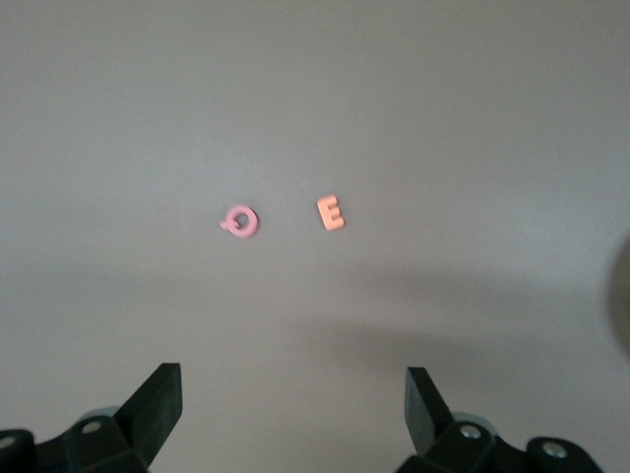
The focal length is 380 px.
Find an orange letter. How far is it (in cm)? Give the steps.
Location: (327, 204)
Opposite edges: (325, 197), (335, 228)
Apparent size = √((335 - 325)² + (228 - 197)²) = 33 px
Real size ≈ 3.4 cm
Distance from the camera = focal length × real size / apparent size = 380 × 3.4 / 33 = 39.2 cm
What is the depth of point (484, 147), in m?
0.398
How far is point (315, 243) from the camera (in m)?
0.410
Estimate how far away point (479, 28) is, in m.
0.394
